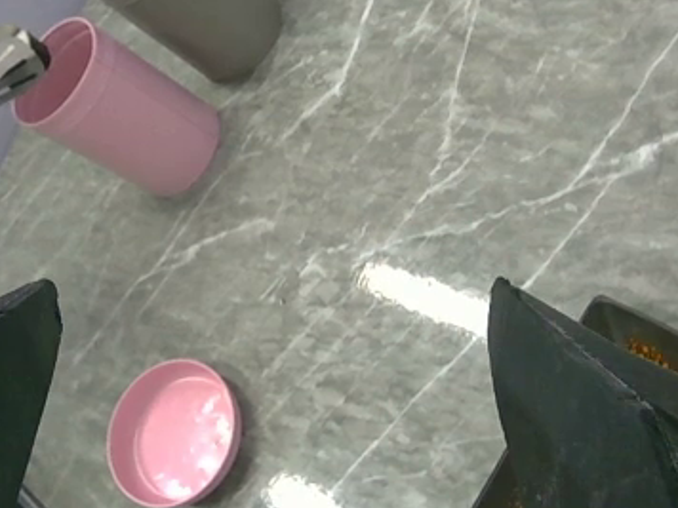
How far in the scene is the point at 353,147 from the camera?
610mm

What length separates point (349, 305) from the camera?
563 mm

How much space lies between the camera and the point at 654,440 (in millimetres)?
81

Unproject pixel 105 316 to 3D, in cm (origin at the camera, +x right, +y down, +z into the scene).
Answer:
(-22.3, 6.0, 70.8)

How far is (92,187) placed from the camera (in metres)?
0.789

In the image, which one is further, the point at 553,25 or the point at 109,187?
the point at 109,187

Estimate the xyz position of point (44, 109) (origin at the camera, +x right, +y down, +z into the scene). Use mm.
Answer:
(-256, -125, 629)

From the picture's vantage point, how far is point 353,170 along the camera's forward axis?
60.2 cm

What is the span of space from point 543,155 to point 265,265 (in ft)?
0.782

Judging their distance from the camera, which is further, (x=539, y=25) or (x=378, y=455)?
(x=539, y=25)

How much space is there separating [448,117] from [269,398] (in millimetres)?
253

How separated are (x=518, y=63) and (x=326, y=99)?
17.1cm

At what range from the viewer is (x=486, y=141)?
0.545 meters

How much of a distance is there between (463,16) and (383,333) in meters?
0.261

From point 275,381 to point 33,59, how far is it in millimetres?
311

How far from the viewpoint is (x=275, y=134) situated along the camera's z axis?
2.179 ft

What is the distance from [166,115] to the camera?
2.109 feet

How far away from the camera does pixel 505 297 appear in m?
0.139

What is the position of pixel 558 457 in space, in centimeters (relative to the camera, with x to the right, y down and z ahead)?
(3.1, 2.9, 11.1)

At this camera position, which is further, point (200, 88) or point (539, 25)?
point (200, 88)

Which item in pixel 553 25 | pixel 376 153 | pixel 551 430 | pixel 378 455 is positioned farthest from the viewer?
pixel 376 153

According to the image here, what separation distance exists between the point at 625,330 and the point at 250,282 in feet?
0.995

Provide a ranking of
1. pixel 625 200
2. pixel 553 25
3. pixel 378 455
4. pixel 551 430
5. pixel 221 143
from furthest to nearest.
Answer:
pixel 221 143 > pixel 553 25 > pixel 378 455 > pixel 625 200 > pixel 551 430
